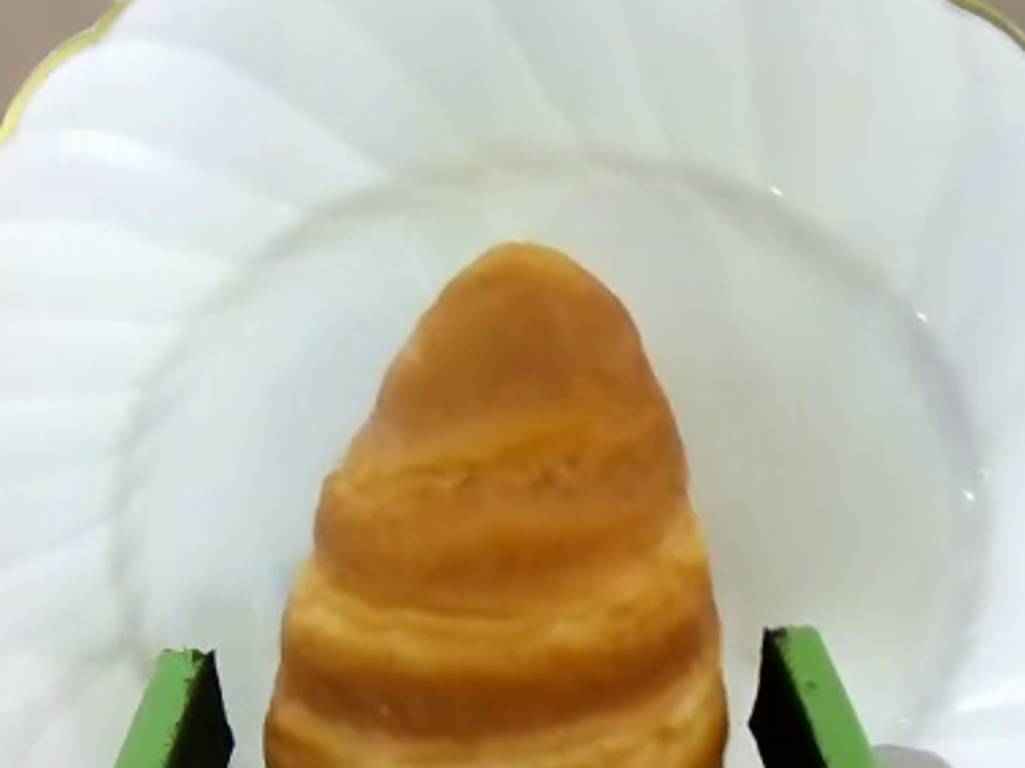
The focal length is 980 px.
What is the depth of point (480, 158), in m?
0.126
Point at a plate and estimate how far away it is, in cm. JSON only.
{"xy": [880, 255], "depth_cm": 12.4}
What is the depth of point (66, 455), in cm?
14.6
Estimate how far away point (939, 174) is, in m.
0.117
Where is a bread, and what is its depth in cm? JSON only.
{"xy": [496, 734], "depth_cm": 11.3}
